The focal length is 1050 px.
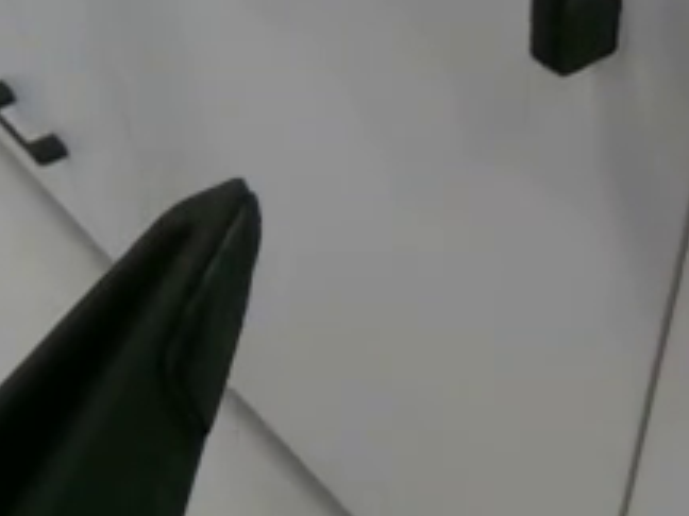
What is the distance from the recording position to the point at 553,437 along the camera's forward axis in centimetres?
40.1

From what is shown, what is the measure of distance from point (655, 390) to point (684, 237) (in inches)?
2.75

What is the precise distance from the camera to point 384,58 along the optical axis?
36.7 cm

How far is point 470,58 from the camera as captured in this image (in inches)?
12.50

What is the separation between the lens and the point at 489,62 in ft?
1.015

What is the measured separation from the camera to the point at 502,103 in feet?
1.035

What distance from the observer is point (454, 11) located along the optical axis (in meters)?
0.313

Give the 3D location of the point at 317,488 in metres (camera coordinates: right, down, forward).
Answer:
(-0.017, 0.172, 0.802)

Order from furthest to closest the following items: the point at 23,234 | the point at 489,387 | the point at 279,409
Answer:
the point at 23,234, the point at 279,409, the point at 489,387

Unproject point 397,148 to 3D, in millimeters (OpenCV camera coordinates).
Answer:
(20, -40, 393)

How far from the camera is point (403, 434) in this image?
554mm

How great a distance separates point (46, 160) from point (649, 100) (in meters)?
0.637

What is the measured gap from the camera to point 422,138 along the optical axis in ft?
1.217

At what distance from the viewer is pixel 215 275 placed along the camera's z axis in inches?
4.44

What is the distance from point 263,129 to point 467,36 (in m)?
0.197

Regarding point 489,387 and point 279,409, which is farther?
point 279,409

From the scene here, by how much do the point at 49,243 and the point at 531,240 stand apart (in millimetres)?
731

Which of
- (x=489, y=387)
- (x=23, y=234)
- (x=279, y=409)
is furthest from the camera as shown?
(x=23, y=234)

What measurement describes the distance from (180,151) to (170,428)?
20.30 inches

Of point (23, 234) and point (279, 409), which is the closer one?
point (279, 409)

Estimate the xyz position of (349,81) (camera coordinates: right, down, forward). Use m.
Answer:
(0.003, -0.066, 0.399)

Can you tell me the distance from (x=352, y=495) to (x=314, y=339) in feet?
0.449
